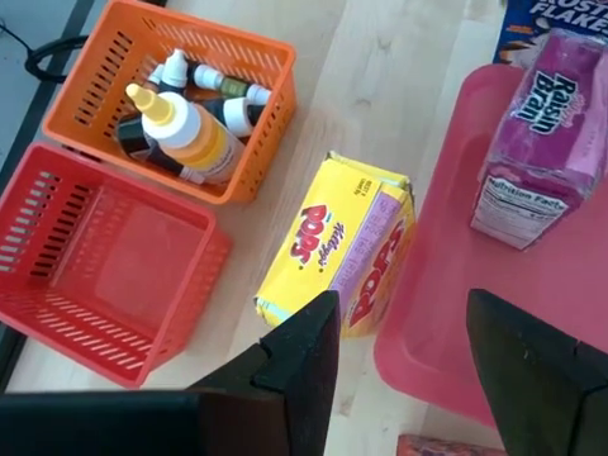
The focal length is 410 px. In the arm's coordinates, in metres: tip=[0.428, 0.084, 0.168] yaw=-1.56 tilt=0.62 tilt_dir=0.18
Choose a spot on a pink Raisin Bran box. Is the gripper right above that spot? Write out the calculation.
Pink Raisin Bran box: at (569, 118)
Spot straight below the gripper: (410, 325)
Gap right in the picture ≈ 0.068 m
Gap up in the picture ≈ 0.075 m
Picture right, in the arm's axes = (cos(yaw), sin(yaw)) = (cos(-1.56), sin(-1.56)) = (0.011, -1.000)
Picture up, in the arm's axes = (-sin(yaw), cos(yaw)) = (1.000, 0.011)
Move = gap right × picture right + gap up × picture up = 0.068 × (0.011, -1.000) + 0.075 × (1.000, 0.011) = (0.076, -0.067) m
New position = tip + move = (0.428, 0.084) + (0.076, -0.067) = (0.504, 0.017) m
Distance to move = √(0.076² + (-0.067)²) = 0.101 m
Lined up (within 0.02 m)? 0.101 ≥ 0.02, so no
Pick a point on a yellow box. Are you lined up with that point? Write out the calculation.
Yellow box: at (347, 241)
Spot straight below the gripper: (410, 325)
Gap right in the picture ≈ -0.022 m
Gap up in the picture ≈ 0.028 m
Picture right, in the arm's axes = (cos(yaw), sin(yaw)) = (cos(-1.56), sin(-1.56)) = (0.011, -1.000)
Picture up, in the arm's axes = (-sin(yaw), cos(yaw)) = (1.000, 0.011)
Move = gap right × picture right + gap up × picture up = -0.022 × (0.011, -1.000) + 0.028 × (1.000, 0.011) = (0.028, 0.022) m
New position = tip + move = (0.428, 0.084) + (0.028, 0.022) = (0.456, 0.106) m
Distance to move = √(0.028² + 0.022²) = 0.036 m
Lined up (within 0.02 m)? 0.036 ≥ 0.02, so no
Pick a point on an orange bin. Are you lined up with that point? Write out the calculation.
Orange bin: at (141, 31)
Spot straight below the gripper: (410, 325)
Gap right in the picture ≈ -0.193 m
Gap up in the picture ≈ 0.215 m
Picture right, in the arm's axes = (cos(yaw), sin(yaw)) = (cos(-1.56), sin(-1.56)) = (0.011, -1.000)
Picture up, in the arm's axes = (-sin(yaw), cos(yaw)) = (1.000, 0.011)
Move = gap right × picture right + gap up × picture up = -0.193 × (0.011, -1.000) + 0.215 × (1.000, 0.011) = (0.213, 0.195) m
New position = tip + move = (0.428, 0.084) + (0.213, 0.195) = (0.641, 0.279) m
Distance to move = √(0.213² + 0.195²) = 0.289 m
Lined up (within 0.02 m)? 0.289 ≥ 0.02, so no
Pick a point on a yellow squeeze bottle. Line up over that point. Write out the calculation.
Yellow squeeze bottle: at (195, 139)
Spot straight below the gripper: (410, 325)
Gap right in the picture ≈ -0.115 m
Gap up in the picture ≈ 0.099 m
Picture right, in the arm's axes = (cos(yaw), sin(yaw)) = (cos(-1.56), sin(-1.56)) = (0.011, -1.000)
Picture up, in the arm's axes = (-sin(yaw), cos(yaw)) = (1.000, 0.011)
Move = gap right × picture right + gap up × picture up = -0.115 × (0.011, -1.000) + 0.099 × (1.000, 0.011) = (0.098, 0.116) m
New position = tip + move = (0.428, 0.084) + (0.098, 0.116) = (0.526, 0.200) m
Distance to move = √(0.098² + 0.116²) = 0.152 m
Lined up already (within 0.02 m)? 0.152 ≥ 0.02, so no
